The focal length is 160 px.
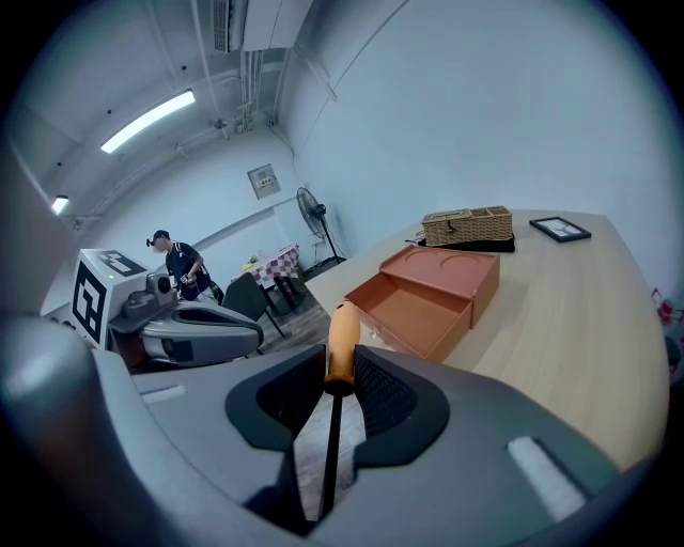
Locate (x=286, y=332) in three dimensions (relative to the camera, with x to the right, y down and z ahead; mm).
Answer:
(-624, 718, 1664)

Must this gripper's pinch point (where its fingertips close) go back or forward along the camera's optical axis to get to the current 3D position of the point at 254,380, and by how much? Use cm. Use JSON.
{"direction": "back", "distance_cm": 5.5}

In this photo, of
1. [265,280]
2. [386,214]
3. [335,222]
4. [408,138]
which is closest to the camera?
[408,138]

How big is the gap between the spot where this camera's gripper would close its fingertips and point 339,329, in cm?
2.2

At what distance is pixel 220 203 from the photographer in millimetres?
2404

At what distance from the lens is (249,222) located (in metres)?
2.716

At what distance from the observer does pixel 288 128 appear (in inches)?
89.71

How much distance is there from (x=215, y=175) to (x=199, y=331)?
353.7cm

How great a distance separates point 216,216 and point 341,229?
7.569 feet

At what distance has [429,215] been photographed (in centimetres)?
58.9

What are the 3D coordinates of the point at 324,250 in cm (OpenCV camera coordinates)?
(-40.1, -37.8, 339.5)

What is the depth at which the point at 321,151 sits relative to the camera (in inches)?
73.23

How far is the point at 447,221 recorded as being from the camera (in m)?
0.480

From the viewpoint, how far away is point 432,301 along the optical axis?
0.314m

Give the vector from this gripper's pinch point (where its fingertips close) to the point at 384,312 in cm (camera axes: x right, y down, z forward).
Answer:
(10.1, 4.8, 24.8)

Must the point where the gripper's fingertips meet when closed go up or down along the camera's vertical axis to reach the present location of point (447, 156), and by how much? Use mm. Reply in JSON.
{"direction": "up", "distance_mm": 709}

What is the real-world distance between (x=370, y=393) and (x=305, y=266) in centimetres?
332.1

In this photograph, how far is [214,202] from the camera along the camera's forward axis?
7.695 ft

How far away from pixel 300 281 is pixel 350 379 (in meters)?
2.887

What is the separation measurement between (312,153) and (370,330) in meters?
2.572

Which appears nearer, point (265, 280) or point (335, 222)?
point (265, 280)

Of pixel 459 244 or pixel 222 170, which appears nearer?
pixel 459 244

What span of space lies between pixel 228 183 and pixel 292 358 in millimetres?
3491

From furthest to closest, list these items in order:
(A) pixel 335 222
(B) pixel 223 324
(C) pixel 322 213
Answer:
(A) pixel 335 222 → (C) pixel 322 213 → (B) pixel 223 324

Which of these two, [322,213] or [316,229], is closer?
[322,213]

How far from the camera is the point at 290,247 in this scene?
2.026 meters

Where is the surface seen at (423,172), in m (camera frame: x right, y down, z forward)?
(0.547, -0.650, 0.933)
